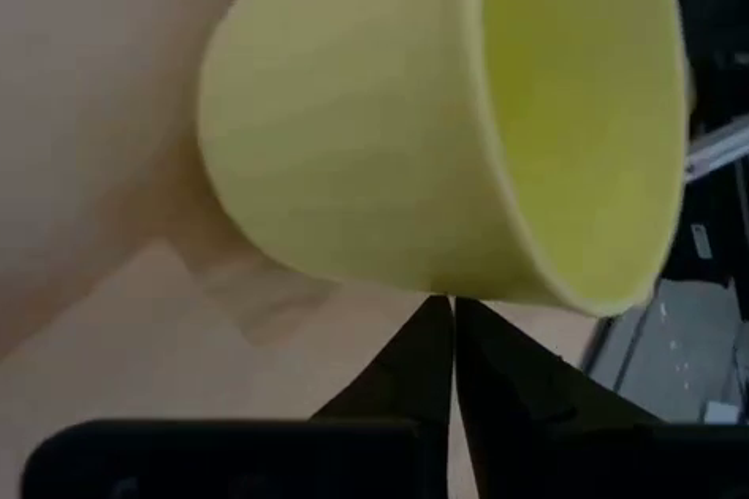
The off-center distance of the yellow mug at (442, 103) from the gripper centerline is 5 mm to the left.
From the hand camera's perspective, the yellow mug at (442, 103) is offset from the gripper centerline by 48 mm up.
